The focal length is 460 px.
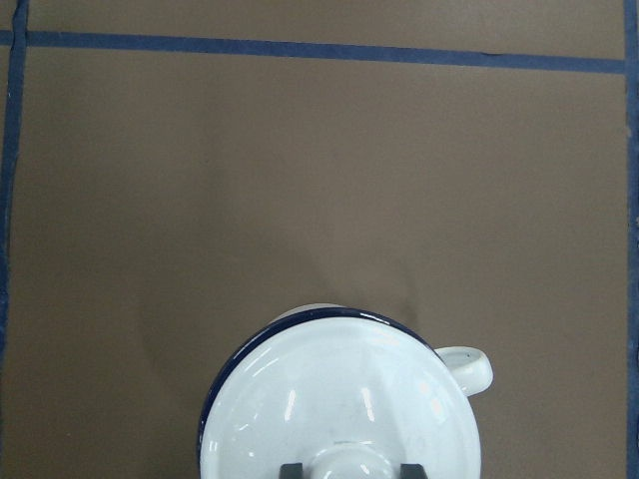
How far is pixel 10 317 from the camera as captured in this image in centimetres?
28.1

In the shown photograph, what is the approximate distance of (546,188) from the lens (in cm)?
30.0

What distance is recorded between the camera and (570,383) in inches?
11.68

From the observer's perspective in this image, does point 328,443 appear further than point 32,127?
No

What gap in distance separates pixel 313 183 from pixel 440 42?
0.124 m

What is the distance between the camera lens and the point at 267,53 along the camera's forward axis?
29.3 centimetres

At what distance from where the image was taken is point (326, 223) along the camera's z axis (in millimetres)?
292

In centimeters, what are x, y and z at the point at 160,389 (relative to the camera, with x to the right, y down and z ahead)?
(-9.8, 9.1, 28.4)

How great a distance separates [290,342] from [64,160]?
0.670 ft

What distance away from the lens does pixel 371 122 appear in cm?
29.5

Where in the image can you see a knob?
[350, 463]

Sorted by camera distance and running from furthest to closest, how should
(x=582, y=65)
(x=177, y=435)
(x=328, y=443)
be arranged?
(x=582, y=65), (x=177, y=435), (x=328, y=443)

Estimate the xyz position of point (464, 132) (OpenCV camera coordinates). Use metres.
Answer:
(0.093, -0.070, 0.298)

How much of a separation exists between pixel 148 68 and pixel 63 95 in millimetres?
55

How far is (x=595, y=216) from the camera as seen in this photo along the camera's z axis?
0.988ft

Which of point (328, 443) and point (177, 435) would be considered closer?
point (328, 443)

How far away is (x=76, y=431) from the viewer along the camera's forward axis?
28.0cm

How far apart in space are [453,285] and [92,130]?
246 millimetres
